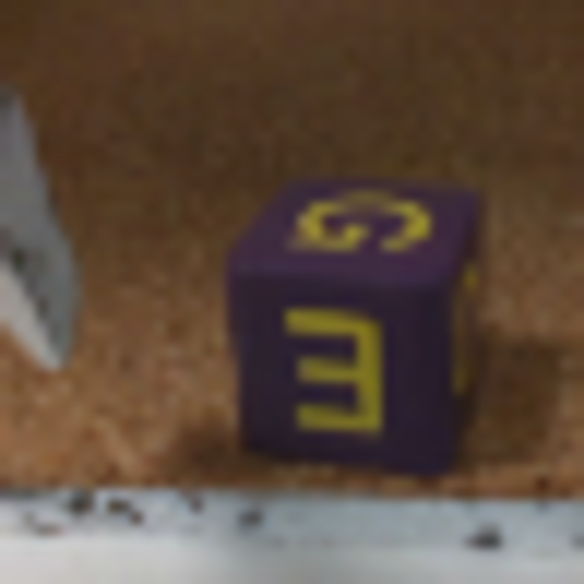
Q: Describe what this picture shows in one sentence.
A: A dark purple cube with yellow characters on its faces sits on a speckled brown surface, with a grey pointed object partly in view at the left and a pale, dark-flecked strip along the bottom.
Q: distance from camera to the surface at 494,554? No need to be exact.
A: around 203 mm
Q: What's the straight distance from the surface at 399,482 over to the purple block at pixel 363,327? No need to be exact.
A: around 28 mm
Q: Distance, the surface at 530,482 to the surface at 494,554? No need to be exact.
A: around 14 mm
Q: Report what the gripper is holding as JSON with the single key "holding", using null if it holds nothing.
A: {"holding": null}
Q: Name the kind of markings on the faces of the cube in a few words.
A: yellow letter-like characters
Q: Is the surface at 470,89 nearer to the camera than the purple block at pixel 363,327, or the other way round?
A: the purple block at pixel 363,327
